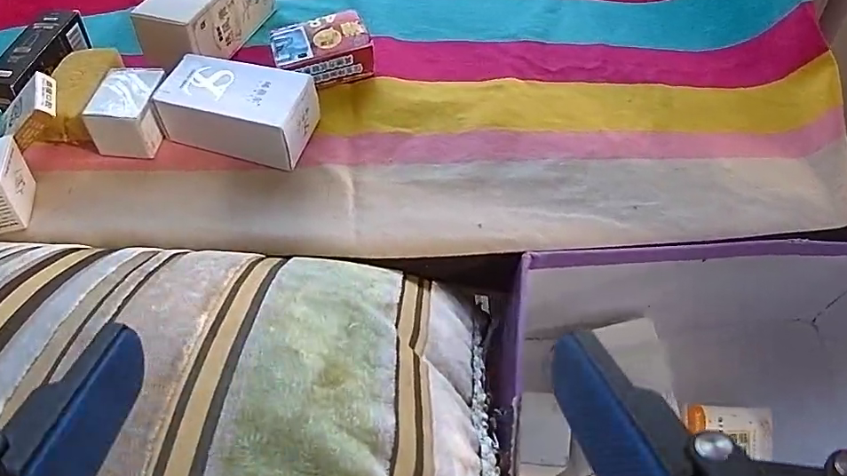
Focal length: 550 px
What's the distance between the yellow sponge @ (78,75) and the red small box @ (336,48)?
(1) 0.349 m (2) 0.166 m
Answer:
(2)
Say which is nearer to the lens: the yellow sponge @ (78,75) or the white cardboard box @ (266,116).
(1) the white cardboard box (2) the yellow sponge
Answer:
(1)
